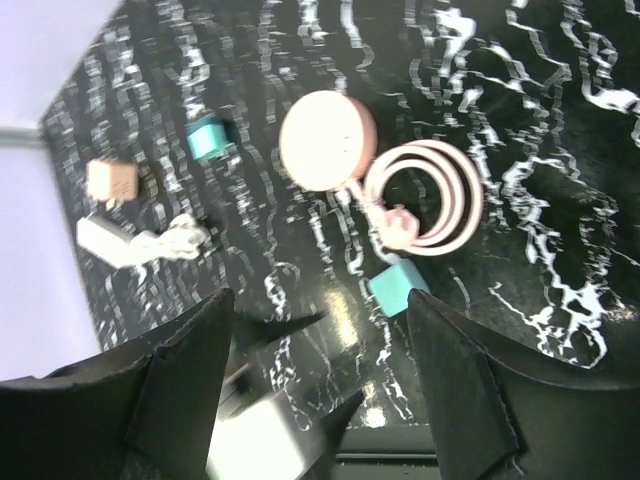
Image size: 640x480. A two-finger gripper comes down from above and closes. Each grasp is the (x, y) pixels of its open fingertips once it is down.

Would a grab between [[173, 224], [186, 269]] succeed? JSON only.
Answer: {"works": true}

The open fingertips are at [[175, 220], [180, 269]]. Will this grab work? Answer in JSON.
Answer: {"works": true}

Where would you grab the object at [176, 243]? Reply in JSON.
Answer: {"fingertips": [[164, 222], [169, 268]]}

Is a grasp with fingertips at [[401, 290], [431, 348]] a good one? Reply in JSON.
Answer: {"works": false, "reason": "finger_hits_object"}

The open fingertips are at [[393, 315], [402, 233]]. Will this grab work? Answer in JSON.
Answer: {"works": false, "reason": "blocked"}

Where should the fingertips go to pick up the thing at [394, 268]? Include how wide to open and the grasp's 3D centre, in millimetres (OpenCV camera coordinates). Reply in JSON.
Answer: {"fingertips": [[387, 257], [417, 314]], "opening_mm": 63, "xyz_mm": [78, 42, 392]}

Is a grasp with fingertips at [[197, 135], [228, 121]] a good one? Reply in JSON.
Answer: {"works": true}

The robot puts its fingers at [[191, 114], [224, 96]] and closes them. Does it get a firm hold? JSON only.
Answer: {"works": false, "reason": "misses"}

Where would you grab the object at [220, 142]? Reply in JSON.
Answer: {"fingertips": [[202, 115], [222, 166]]}

